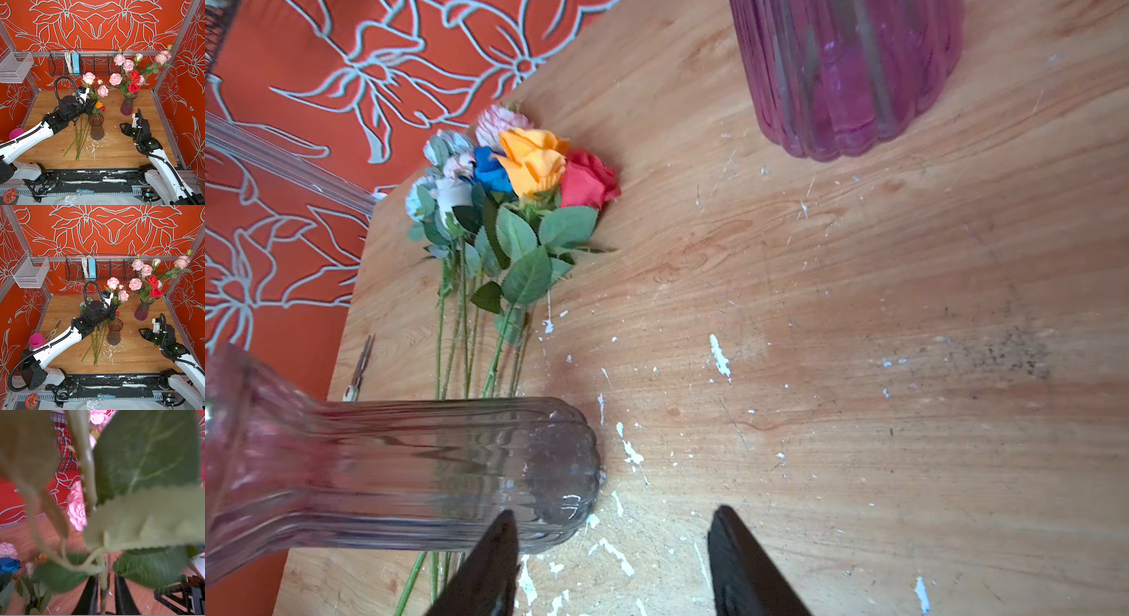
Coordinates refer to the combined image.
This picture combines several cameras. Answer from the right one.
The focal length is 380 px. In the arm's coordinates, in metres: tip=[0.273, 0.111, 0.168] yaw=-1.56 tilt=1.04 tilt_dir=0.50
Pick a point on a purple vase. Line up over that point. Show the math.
Purple vase: pixel (846, 67)
Spot straight below the gripper: (791, 500)
Offset right in the picture ≈ 0.077 m
Offset up in the picture ≈ 0.186 m
Picture right, in the arm's axes = (cos(yaw), sin(yaw)) = (cos(-1.56), sin(-1.56)) = (0.011, -1.000)
Picture up, in the arm's axes = (-sin(yaw), cos(yaw)) = (1.000, 0.011)
Move = offset right · picture right + offset up · picture up = 0.077 · (0.011, -1.000) + 0.186 · (1.000, 0.011) = (0.187, -0.075) m
New position = tip + move = (0.273, 0.111) + (0.187, -0.075) = (0.460, 0.036) m
Distance to move = √(0.187² + (-0.075)²) = 0.201 m
Already lined up (within 0.02 m)? 0.201 ≥ 0.02, so no
